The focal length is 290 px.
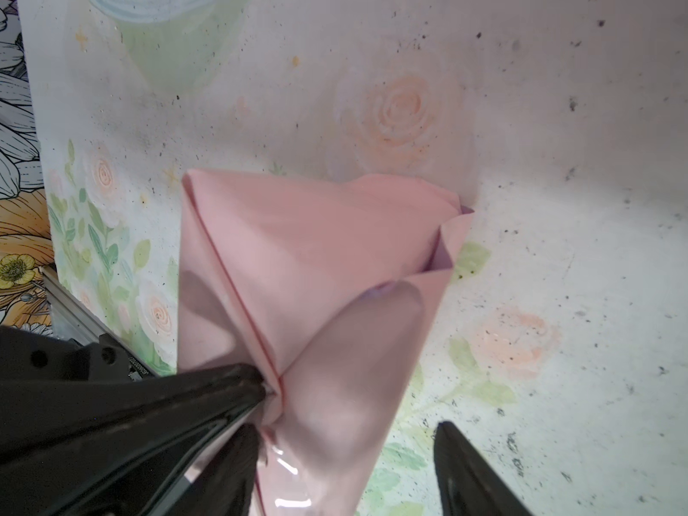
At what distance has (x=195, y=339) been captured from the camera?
0.345 feet

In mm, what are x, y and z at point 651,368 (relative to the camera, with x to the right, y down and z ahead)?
(161, 54, 147)

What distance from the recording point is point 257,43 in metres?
0.225

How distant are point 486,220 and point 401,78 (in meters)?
0.095

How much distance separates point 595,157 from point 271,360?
0.571 ft

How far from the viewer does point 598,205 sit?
0.147 meters

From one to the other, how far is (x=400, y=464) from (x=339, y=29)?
309 millimetres

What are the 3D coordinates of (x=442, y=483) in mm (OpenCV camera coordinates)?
(29, 63, 82)

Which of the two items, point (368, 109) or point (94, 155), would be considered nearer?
point (368, 109)

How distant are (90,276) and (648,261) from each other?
0.627 metres

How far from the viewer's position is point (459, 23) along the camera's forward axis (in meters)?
0.161

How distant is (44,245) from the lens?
1.755 ft

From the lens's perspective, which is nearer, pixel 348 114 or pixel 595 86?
pixel 595 86

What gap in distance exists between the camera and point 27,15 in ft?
1.224

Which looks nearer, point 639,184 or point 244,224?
point 244,224

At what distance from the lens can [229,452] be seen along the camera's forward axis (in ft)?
0.250

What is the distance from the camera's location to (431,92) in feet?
0.571

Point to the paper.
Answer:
[307,250]
